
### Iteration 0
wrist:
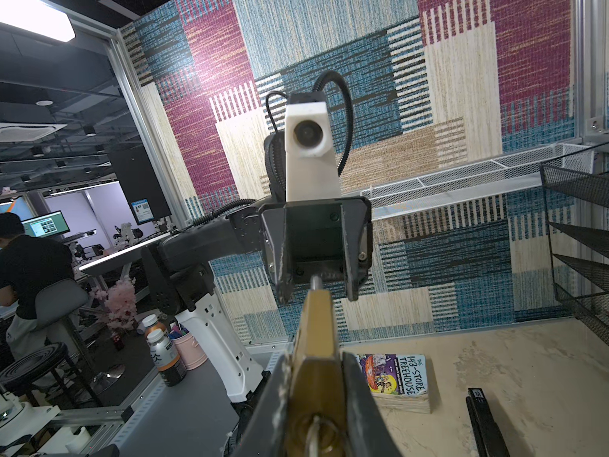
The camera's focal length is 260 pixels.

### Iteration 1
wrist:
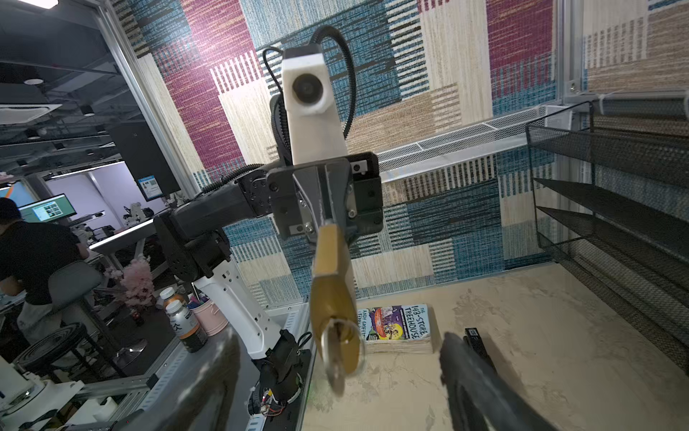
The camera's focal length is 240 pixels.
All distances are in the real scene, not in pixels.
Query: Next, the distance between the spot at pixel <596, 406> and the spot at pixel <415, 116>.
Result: About 24.2 in
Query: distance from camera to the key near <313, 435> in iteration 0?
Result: About 2.4 in
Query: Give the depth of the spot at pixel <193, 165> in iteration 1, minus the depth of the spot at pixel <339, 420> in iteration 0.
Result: 26.2 in
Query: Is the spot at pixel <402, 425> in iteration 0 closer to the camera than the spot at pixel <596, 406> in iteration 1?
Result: Nope
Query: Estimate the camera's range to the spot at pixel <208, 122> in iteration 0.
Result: About 27.8 in
